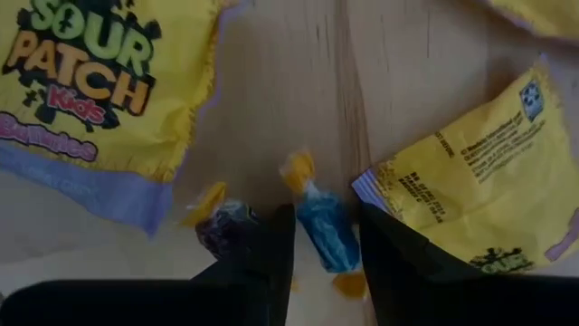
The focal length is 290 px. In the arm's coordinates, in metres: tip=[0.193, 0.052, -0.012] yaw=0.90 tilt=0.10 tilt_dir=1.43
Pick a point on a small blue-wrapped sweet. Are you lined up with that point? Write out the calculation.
Small blue-wrapped sweet: pixel (322, 225)
Where the gripper would land: (320, 214)
Gap right in the picture ≈ 0.000 m
Gap up in the picture ≈ -0.001 m
Picture right, in the arm's axes = (cos(yaw), sin(yaw)) = (cos(0.90), sin(0.90)) = (0.622, 0.783)
Picture up, in the arm's axes = (-sin(yaw), cos(yaw)) = (-0.783, 0.622)
Move = gap right * picture right + gap up * picture up = 0.000 * (0.622, 0.783) + (-0.001) * (-0.783, 0.622) = (0.001, -0.001) m
Goal = tip + move = (0.193, 0.052) + (0.001, -0.001) = (0.194, 0.051) m
Distance to move = sqrt(0.001^2 + (-0.001)^2) = 0.001 m
Lined up (within 0.02 m)? 0.001 < 0.02, so yes
